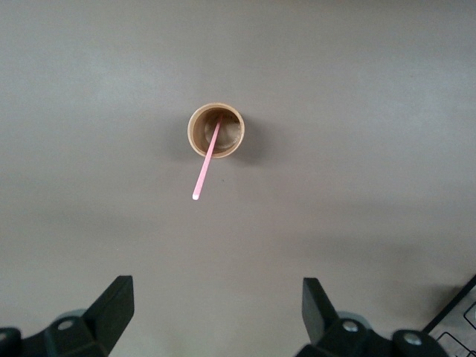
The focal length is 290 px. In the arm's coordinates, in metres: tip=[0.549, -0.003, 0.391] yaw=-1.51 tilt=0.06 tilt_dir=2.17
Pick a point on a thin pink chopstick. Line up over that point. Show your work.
Thin pink chopstick: pixel (195, 196)
Spot straight below the gripper: (242, 180)
Gap right in the image ≈ -0.051 m
Gap up in the image ≈ 0.010 m (measured in the arm's xy plane; from this camera angle, the point appears below the landing spot)
Image right, in the arm's axes = (cos(yaw), sin(yaw)) = (cos(-1.51), sin(-1.51)) = (0.061, -0.998)
Image up, in the arm's axes = (-sin(yaw), cos(yaw)) = (0.998, 0.061)
Move = gap right * image right + gap up * image up = -0.051 * (0.061, -0.998) + 0.010 * (0.998, 0.061) = (0.007, 0.052) m
Target = tip + move = (0.549, -0.003) + (0.007, 0.052) = (0.556, 0.049) m
Distance to move = sqrt(0.007^2 + 0.052^2) = 0.052 m
Lined up before the move (within 0.02 m)? 0.052 >= 0.02, so no
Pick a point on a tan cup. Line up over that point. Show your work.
Tan cup: pixel (228, 128)
Spot straight below the gripper: (242, 180)
Gap right in the image ≈ -0.025 m
Gap up in the image ≈ 0.099 m
Image right, in the arm's axes = (cos(yaw), sin(yaw)) = (cos(-1.51), sin(-1.51)) = (0.061, -0.998)
Image up, in the arm's axes = (-sin(yaw), cos(yaw)) = (0.998, 0.061)
Move = gap right * image right + gap up * image up = -0.025 * (0.061, -0.998) + 0.099 * (0.998, 0.061) = (0.097, 0.031) m
Target = tip + move = (0.549, -0.003) + (0.097, 0.031) = (0.646, 0.028) m
Distance to move = sqrt(0.097^2 + 0.031^2) = 0.102 m
Lined up before the move (within 0.02 m)? 0.102 >= 0.02, so no
